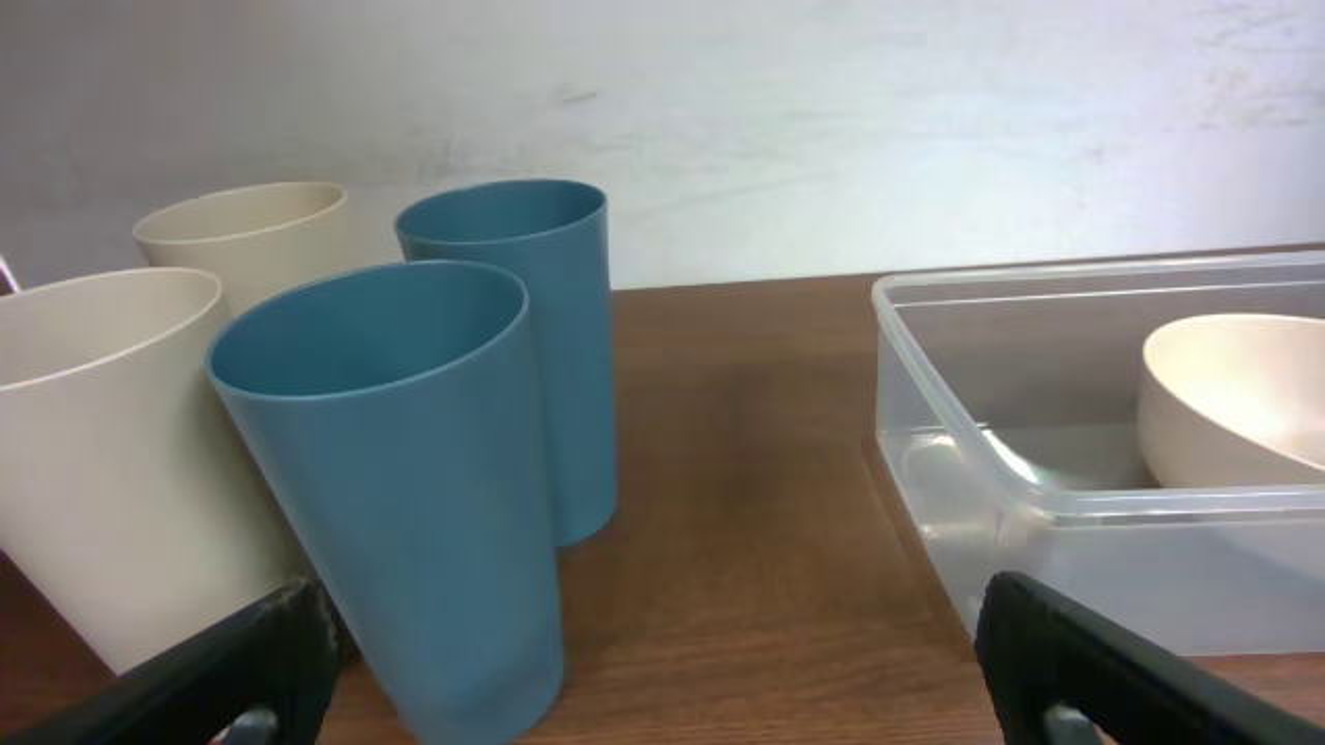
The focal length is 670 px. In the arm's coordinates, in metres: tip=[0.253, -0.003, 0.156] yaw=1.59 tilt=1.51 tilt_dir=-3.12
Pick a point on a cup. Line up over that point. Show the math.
Cup: pixel (553, 255)
Where the gripper would land: below the image
Error right in the image ≈ -0.046 m
Error up in the image ≈ 0.194 m
Image right, in the arm's axes = (cos(yaw), sin(yaw)) = (cos(1.59), sin(1.59)) = (-0.019, 1.000)
Image up, in the arm's axes = (-sin(yaw), cos(yaw)) = (-1.000, -0.019)
Move = error right × image right + error up × image up = -0.046 × (-0.019, 1.000) + 0.194 × (-1.000, -0.019) = (-0.193, -0.050) m
Goal = tip + move = (0.253, -0.003) + (-0.193, -0.050) = (0.060, -0.053) m
Length of the move = √((-0.193)² + (-0.050)²) = 0.199 m
Lined up to begin with (within 0.02 m)? 0.199 ≥ 0.02, so no
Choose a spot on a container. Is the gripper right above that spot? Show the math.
Container: pixel (1009, 342)
Where the gripper would land: below the image
Error right in the image ≈ 0.189 m
Error up in the image ≈ 0.272 m
Image right, in the arm's axes = (cos(yaw), sin(yaw)) = (cos(1.59), sin(1.59)) = (-0.019, 1.000)
Image up, in the arm's axes = (-sin(yaw), cos(yaw)) = (-1.000, -0.019)
Move = error right × image right + error up × image up = 0.189 × (-0.019, 1.000) + 0.272 × (-1.000, -0.019) = (-0.276, 0.184) m
Goal = tip + move = (0.253, -0.003) + (-0.276, 0.184) = (-0.023, 0.181) m
Length of the move = √((-0.276)² + 0.184²) = 0.332 m
Lined up (within 0.02 m)? 0.332 ≥ 0.02, so no
